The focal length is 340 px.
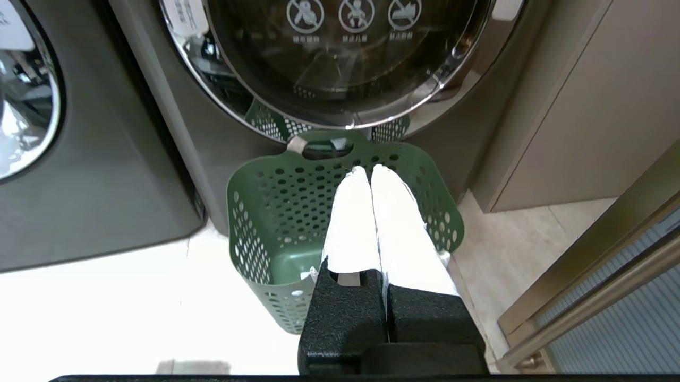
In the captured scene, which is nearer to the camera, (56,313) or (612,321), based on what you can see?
(612,321)

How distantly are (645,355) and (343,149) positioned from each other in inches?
21.28

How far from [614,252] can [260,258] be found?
2.014ft

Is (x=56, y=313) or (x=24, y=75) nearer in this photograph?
(x=24, y=75)

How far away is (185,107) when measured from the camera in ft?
1.903

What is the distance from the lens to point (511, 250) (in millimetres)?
894

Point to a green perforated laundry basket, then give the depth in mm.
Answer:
[277, 212], 753 mm

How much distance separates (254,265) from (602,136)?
2.705 ft

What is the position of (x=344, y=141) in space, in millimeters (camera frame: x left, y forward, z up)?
(-5, 650, 93)

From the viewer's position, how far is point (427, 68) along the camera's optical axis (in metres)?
0.594

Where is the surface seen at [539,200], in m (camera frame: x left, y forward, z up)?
(-0.546, 0.949, -0.028)

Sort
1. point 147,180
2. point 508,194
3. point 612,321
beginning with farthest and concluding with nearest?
1. point 508,194
2. point 147,180
3. point 612,321

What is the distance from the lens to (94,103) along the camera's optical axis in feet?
1.844

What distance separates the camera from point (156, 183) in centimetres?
72.3

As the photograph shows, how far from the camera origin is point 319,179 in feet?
2.342

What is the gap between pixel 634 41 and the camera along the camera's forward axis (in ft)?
1.978

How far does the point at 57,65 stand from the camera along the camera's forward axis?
1.660 ft

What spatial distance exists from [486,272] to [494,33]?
559mm
